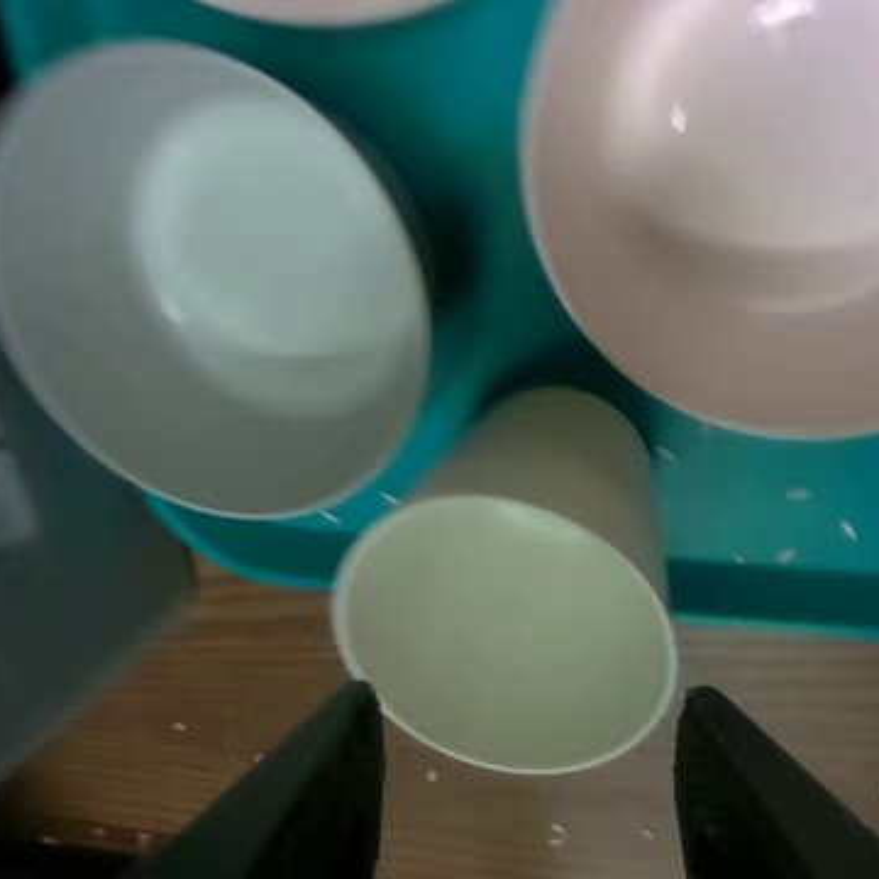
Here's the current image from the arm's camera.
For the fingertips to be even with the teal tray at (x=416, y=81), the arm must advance 6.1 inches.
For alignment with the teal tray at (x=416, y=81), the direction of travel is left.
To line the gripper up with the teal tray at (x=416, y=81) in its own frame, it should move 1.2 inches to the left and 2.7 inches up.
